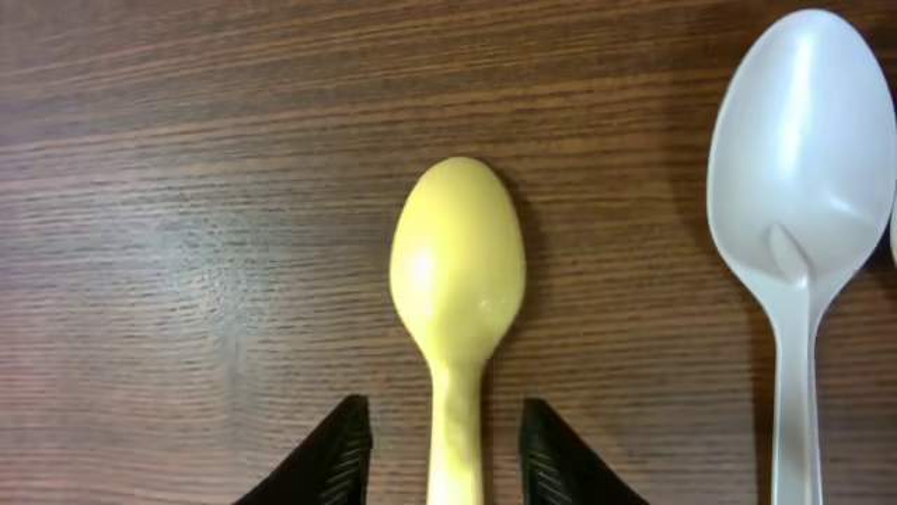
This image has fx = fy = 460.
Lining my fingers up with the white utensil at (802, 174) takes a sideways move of 76 millimetres to the right.
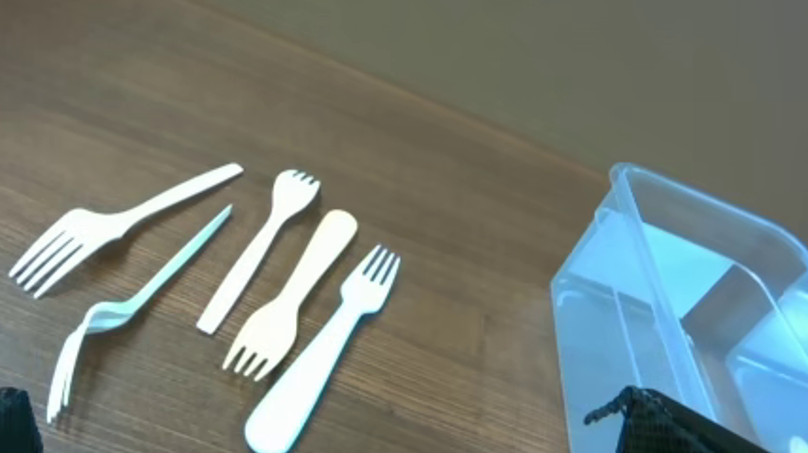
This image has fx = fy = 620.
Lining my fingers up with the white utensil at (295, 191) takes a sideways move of 24 millimetres to the left.
